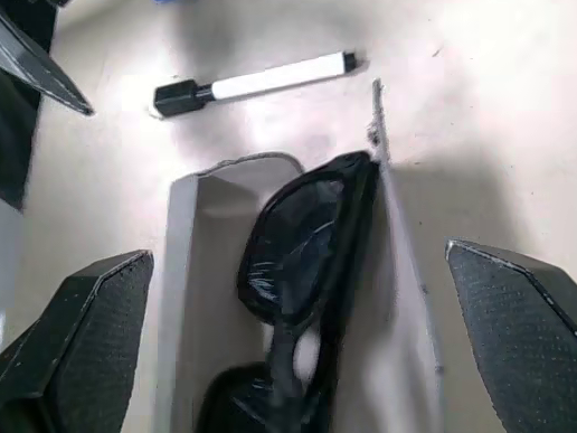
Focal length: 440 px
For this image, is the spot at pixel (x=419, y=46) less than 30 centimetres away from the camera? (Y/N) Y
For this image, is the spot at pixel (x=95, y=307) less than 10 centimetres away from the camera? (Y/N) Y
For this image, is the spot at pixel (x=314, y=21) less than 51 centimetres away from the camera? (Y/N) Y
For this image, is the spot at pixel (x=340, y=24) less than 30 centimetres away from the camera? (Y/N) Y
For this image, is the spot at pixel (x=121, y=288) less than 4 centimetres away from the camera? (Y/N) N
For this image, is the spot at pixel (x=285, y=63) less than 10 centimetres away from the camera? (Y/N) N
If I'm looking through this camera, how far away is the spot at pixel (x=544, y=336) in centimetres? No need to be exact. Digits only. 7
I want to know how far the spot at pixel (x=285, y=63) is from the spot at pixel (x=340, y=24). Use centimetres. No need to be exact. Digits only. 3
